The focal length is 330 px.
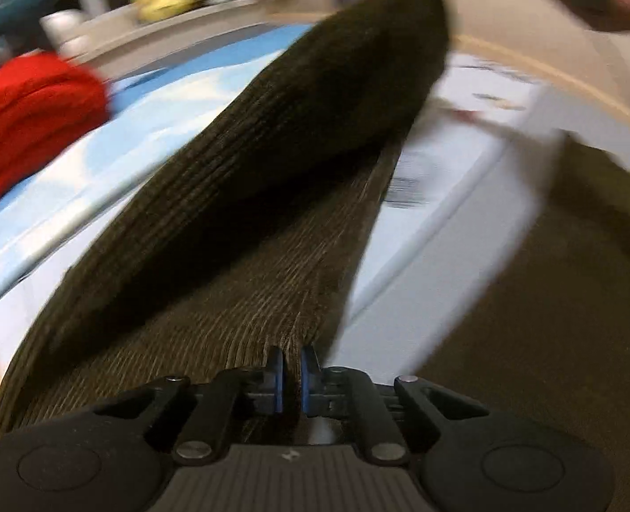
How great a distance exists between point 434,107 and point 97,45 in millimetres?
1135

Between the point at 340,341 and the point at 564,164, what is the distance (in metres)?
0.431

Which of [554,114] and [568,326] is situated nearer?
[568,326]

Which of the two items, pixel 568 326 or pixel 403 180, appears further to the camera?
pixel 403 180

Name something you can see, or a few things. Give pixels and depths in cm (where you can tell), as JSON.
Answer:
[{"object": "pants", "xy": [568, 311], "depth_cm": 22.3}, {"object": "printed bed sheet", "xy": [443, 172], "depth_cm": 36.3}, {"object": "folded red blanket", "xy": [13, 125]}]

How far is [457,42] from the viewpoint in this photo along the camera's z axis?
719mm

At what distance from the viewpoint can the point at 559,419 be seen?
167mm

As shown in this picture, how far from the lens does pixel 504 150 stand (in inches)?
15.54

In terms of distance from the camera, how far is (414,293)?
0.256 metres

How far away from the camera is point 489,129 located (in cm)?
43.5

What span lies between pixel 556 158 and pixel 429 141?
0.211 m

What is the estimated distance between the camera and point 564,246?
0.892ft

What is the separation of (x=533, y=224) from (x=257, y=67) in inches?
26.44

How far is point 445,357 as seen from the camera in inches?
8.42

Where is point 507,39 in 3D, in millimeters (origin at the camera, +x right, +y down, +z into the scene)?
(728, -810, 873)

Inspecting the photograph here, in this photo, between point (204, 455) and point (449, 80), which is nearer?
point (204, 455)

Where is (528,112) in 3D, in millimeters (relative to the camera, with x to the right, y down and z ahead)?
(410, -276, 488)

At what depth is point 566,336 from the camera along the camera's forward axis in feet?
0.684
